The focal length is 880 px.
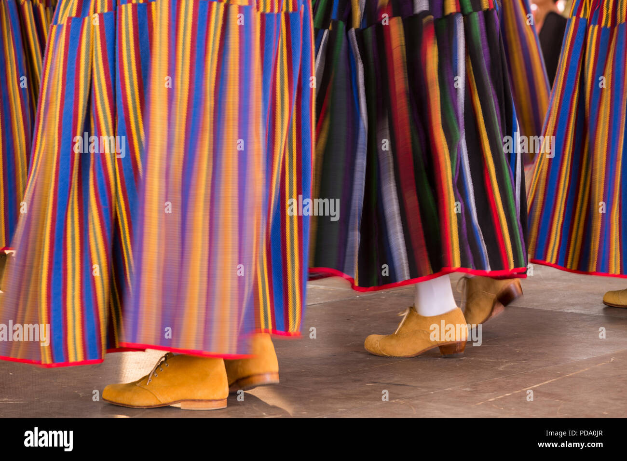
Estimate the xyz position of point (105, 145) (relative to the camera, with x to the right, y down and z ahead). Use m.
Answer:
(-0.42, -0.17, 1.77)

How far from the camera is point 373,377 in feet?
6.98

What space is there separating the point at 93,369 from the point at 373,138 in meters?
0.98

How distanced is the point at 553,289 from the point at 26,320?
231cm

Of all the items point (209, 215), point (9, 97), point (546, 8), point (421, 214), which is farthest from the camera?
point (546, 8)

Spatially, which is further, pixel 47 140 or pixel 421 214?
pixel 421 214

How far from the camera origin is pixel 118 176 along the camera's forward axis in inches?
69.6

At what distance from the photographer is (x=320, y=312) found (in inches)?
120

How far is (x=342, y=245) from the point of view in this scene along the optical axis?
7.91 feet

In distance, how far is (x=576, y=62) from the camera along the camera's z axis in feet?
9.89

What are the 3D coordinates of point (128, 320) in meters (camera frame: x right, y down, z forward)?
(-0.37, 0.18, 1.74)

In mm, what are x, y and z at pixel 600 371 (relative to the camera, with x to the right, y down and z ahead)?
(706, 347, 2160)

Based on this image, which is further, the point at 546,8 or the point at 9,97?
the point at 546,8

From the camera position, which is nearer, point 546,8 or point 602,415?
point 602,415

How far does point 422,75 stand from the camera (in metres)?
2.41

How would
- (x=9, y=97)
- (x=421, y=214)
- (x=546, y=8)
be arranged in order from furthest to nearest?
(x=546, y=8) → (x=9, y=97) → (x=421, y=214)

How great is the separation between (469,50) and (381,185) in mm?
442

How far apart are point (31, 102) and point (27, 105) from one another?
3 cm

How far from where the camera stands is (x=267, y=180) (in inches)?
73.9

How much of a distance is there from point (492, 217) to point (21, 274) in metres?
1.25

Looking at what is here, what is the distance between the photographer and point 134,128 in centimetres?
176

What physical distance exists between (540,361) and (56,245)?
4.14 ft

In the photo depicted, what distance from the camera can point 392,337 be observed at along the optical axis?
7.80 feet
